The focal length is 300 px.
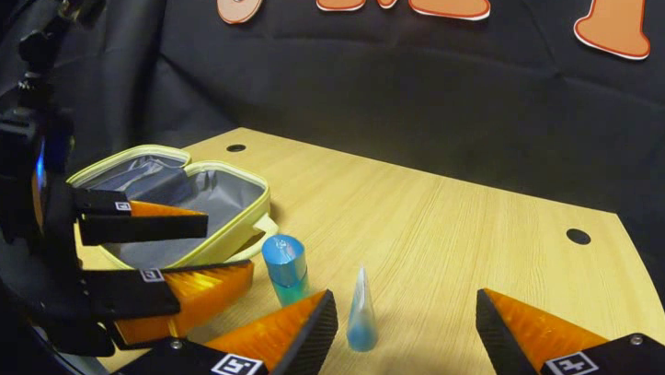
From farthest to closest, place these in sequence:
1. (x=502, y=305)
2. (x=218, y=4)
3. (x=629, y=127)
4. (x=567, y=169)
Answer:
(x=218, y=4) > (x=567, y=169) > (x=629, y=127) > (x=502, y=305)

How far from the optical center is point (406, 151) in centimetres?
62.2

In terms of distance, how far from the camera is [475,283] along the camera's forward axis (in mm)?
351

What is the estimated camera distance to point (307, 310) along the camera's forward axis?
0.137 meters

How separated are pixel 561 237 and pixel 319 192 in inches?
18.41

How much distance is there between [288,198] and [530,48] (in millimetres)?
533

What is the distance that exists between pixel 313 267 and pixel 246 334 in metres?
0.301

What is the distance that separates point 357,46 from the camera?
0.532 metres

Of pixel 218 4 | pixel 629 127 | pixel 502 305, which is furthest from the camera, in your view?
pixel 218 4

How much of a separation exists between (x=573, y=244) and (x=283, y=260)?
0.476 metres

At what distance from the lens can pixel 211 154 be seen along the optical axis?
725mm

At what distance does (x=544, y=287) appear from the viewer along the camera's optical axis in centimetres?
31.9

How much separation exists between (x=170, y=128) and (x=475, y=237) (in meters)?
1.023

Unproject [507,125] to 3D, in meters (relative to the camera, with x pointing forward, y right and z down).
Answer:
(0.466, 0.320, -0.129)

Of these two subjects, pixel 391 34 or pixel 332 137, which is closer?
pixel 391 34

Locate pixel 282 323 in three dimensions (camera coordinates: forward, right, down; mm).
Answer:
(122, -26, 70)

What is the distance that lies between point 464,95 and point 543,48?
0.589ft

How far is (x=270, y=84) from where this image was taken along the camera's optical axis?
2.313 feet

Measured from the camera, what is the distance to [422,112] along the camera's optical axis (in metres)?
0.547

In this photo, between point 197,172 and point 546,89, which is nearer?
point 546,89

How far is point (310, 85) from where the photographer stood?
2.124 ft

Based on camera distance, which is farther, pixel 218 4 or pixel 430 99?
pixel 218 4

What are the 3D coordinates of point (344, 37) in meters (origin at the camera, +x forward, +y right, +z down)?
(0.535, 0.009, -0.344)
